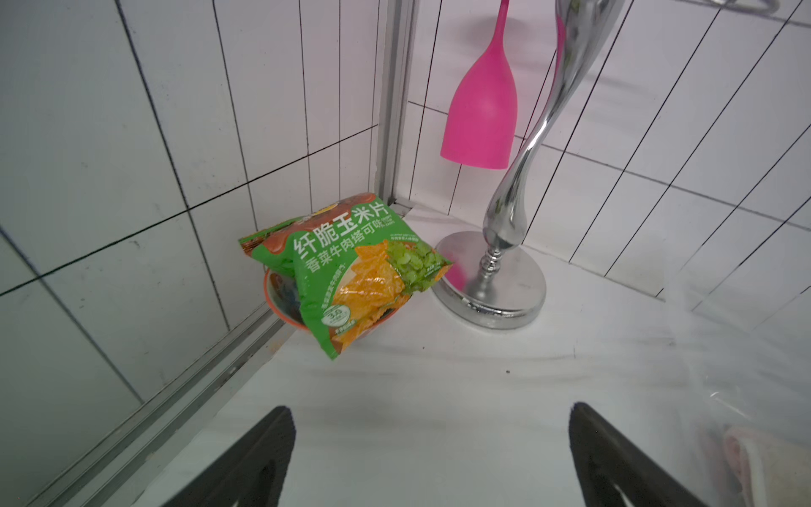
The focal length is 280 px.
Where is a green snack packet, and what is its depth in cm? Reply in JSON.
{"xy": [356, 257], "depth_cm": 22.3}
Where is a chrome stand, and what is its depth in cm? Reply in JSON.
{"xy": [491, 287], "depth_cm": 32.4}
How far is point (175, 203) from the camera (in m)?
0.22
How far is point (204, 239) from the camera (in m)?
0.25
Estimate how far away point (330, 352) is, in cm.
19.8
